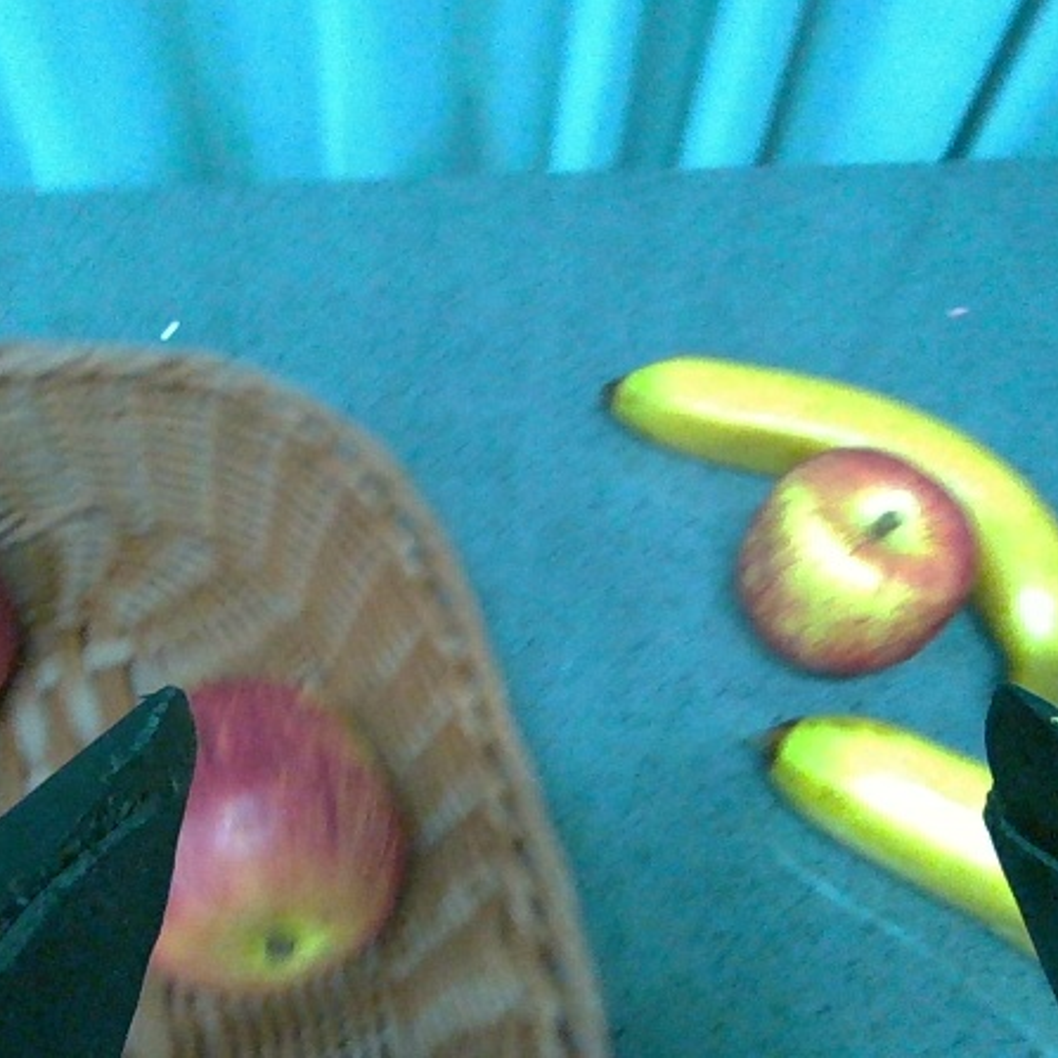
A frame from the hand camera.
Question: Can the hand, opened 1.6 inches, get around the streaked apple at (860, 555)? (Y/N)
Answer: N

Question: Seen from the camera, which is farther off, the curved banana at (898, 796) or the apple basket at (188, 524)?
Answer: apple basket

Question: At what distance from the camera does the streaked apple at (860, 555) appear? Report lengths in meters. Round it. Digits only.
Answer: 0.28

